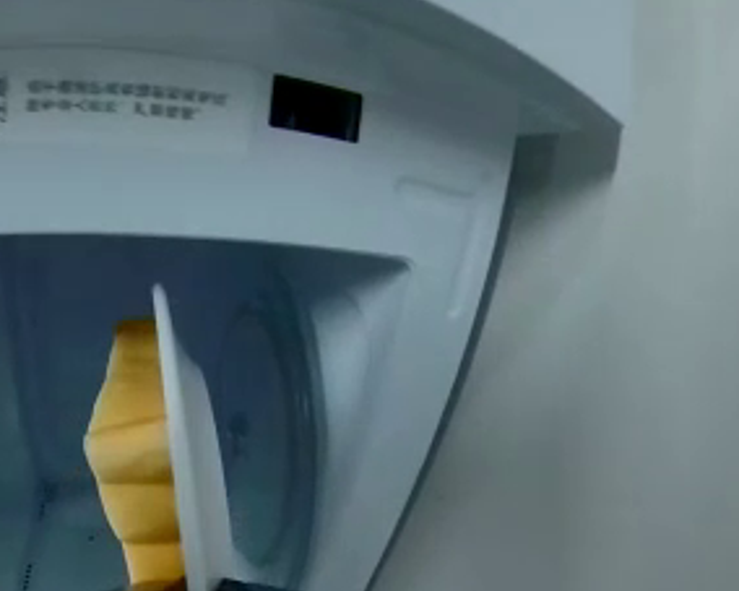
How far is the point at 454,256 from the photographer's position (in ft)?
0.42

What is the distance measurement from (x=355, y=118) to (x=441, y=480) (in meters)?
0.15

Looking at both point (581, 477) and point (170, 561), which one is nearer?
point (170, 561)

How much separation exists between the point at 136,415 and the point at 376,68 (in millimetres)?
101

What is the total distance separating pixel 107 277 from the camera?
281mm

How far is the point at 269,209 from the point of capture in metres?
0.09

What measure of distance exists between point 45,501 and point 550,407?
1.382 feet

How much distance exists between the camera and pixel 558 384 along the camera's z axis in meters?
0.13

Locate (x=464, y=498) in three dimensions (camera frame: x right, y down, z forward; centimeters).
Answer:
(4.3, 8.1, 15.5)

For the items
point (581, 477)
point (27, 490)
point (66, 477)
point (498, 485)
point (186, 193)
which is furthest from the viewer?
point (66, 477)

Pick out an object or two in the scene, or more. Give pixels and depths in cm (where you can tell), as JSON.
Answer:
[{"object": "plate", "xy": [191, 456]}, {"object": "yellow food", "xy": [134, 475], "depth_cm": 7.9}]

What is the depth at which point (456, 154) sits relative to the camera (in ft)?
0.37

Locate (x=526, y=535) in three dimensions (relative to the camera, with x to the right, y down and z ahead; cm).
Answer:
(6.1, 8.0, 12.8)

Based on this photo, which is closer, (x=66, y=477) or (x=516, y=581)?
(x=516, y=581)

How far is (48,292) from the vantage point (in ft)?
0.83

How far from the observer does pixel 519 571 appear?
0.13 metres

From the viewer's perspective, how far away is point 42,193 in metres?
0.06

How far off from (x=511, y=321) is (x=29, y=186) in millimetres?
153
